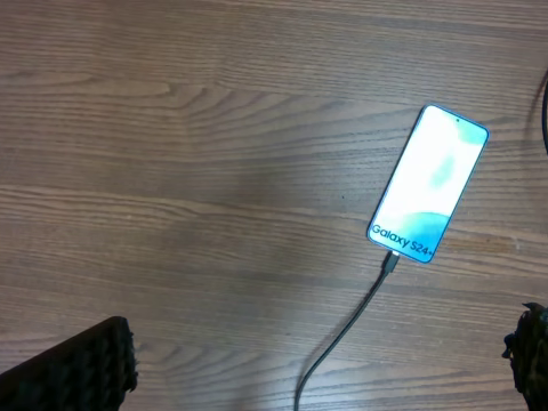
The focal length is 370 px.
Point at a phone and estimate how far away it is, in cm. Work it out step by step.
Pixel: (444, 147)
Edges: (396, 251), (459, 115)
Span in the image = sqrt((459 - 396)**2 + (251 - 115)**2) = 150 px
Real span ~ 15.7 cm
Distance from the camera = focal length * real span / span in the image = 370 * 15.7 / 150 = 38.7 cm
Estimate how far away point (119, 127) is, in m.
0.396
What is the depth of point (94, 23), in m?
0.390
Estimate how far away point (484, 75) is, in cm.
39.4
